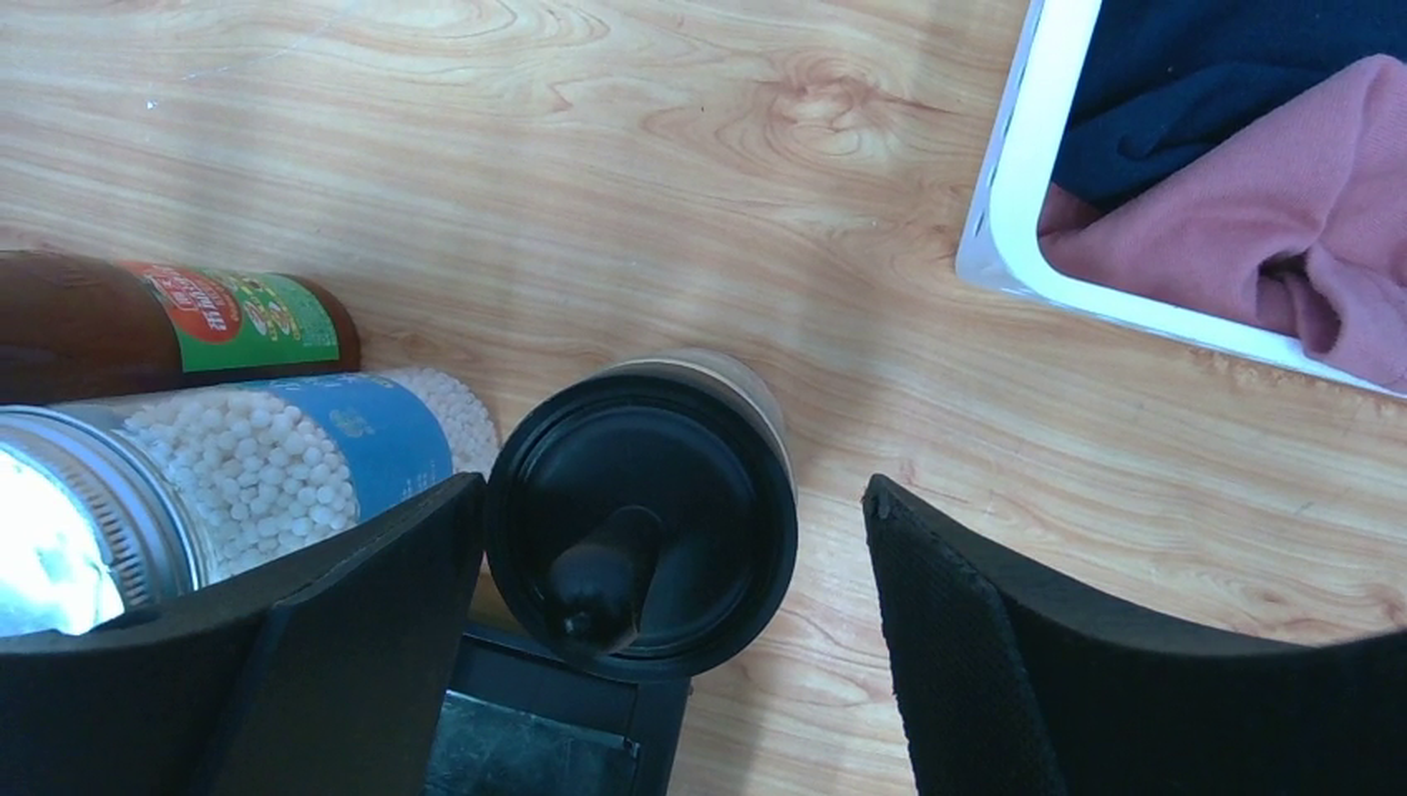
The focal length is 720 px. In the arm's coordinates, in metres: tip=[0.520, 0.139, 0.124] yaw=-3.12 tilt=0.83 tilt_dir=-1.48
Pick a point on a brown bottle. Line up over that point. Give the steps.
Brown bottle: at (115, 327)
Spot straight below the gripper: (668, 487)
Gap right in the image ≈ -0.123 m
Gap up in the image ≈ 0.035 m
Image right, in the arm's axes = (cos(yaw), sin(yaw)) = (cos(-3.12), sin(-3.12)) = (-1.000, -0.022)
Image up, in the arm's axes = (-sin(yaw), cos(yaw)) = (0.022, -1.000)
Move = gap right × image right + gap up × image up = -0.123 × (-1.000, -0.022) + 0.035 × (0.022, -1.000) = (0.124, -0.032) m
Goal = tip + move = (0.520, 0.139) + (0.124, -0.032) = (0.644, 0.107) m
Distance to move = √(0.124² + (-0.032)²) = 0.128 m
Lined up before moving (within 0.02 m)? 0.128 ≥ 0.02, so no
